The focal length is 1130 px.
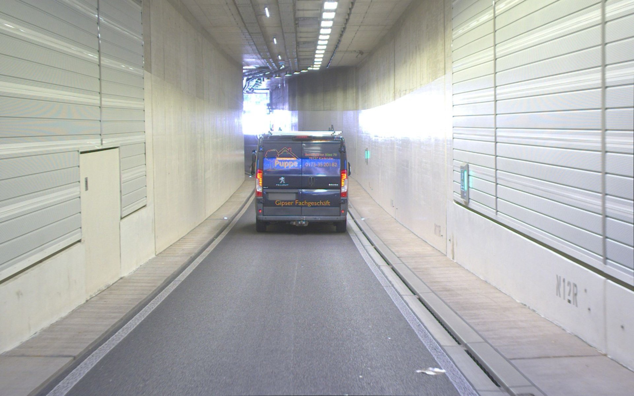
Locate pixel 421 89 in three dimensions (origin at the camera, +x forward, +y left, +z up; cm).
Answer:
(2461, -232, 226)

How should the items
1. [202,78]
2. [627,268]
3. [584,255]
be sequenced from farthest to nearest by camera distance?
[202,78]
[584,255]
[627,268]

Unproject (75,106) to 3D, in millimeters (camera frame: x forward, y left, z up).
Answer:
(11857, 2512, 914)

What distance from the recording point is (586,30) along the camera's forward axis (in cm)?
975

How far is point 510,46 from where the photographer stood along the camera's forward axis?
44.1 feet

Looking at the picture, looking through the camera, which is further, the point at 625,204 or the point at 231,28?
the point at 231,28

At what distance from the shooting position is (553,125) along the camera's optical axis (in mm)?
11080

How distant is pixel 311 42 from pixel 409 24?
22.4 feet

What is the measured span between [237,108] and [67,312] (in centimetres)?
2710

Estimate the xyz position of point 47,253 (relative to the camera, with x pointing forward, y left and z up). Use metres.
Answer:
(10.47, 2.48, -0.55)

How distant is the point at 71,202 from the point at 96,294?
5.37 feet

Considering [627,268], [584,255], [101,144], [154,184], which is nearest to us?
[627,268]

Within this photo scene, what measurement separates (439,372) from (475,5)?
331 inches

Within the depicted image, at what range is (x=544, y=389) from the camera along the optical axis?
817cm

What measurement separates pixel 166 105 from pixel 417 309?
8.08 m

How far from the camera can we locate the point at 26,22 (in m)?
9.79

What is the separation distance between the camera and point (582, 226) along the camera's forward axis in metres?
10.0

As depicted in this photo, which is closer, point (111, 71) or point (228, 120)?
point (111, 71)

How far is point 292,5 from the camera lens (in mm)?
22666

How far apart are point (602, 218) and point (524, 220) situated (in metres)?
3.46

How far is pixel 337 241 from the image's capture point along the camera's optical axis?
76.0 ft

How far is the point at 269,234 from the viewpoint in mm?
24751

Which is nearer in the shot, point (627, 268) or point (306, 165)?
point (627, 268)
